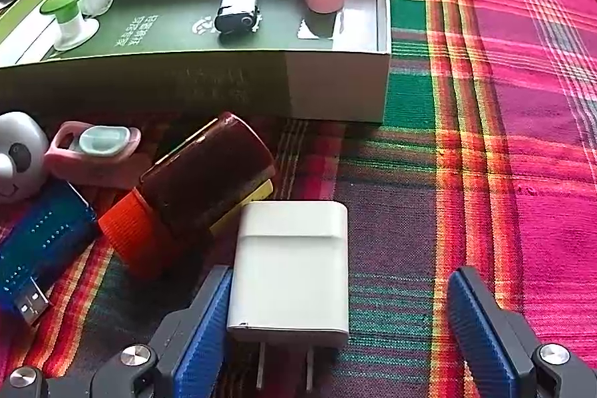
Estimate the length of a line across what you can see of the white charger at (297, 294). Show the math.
True size ≈ 3.1 cm
Edges: (231, 294), (348, 295)
Apparent size = sqrt((348 - 231)^2 + (295 - 294)^2) = 117 px
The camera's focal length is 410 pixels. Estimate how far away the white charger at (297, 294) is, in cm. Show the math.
Depth = focal length * true size / apparent size = 410 * 3.1 / 117 = 10.9 cm
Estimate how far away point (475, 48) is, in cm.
20.4
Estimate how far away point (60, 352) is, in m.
0.106
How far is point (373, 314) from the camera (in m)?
0.120
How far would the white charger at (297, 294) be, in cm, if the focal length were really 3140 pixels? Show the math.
Depth = focal length * true size / apparent size = 3140 * 3.1 / 117 = 83.2 cm
